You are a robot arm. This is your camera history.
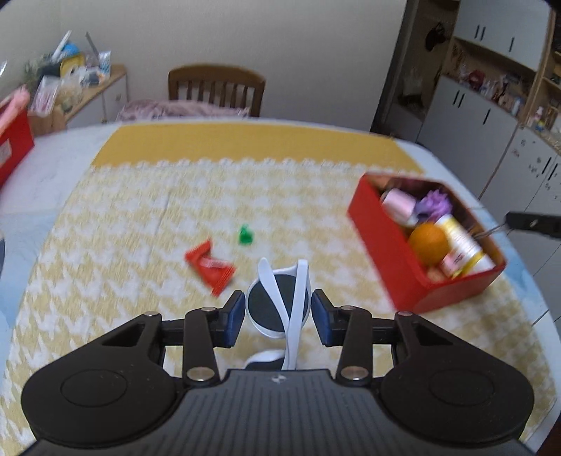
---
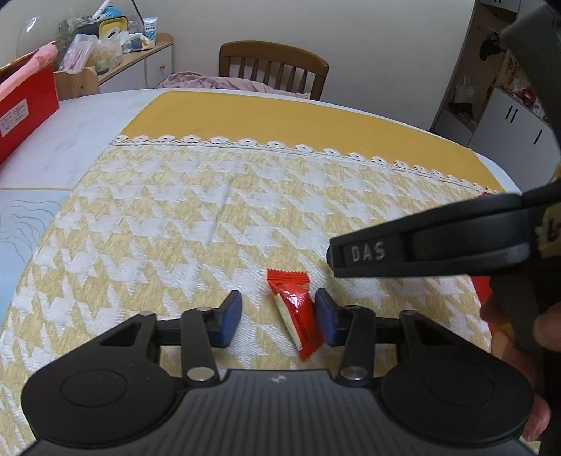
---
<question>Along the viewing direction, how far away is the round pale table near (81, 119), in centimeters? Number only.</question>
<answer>32.9</answer>
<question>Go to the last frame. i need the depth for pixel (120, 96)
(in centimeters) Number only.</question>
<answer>39.6</answer>
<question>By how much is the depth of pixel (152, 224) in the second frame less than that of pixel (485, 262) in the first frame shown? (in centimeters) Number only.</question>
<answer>6.1</answer>
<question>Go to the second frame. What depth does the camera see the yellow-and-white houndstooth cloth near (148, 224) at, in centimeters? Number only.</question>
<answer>20.3</answer>
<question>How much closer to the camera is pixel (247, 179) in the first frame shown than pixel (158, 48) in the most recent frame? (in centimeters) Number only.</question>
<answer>29.7</answer>
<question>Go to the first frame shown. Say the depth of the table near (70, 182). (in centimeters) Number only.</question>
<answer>33.4</answer>
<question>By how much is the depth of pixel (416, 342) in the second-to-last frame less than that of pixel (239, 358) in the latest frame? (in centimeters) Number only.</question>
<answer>7.8</answer>
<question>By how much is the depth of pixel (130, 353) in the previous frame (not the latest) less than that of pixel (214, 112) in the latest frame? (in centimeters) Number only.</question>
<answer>29.7</answer>
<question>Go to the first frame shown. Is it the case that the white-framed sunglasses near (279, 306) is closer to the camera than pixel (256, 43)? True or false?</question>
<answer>true</answer>
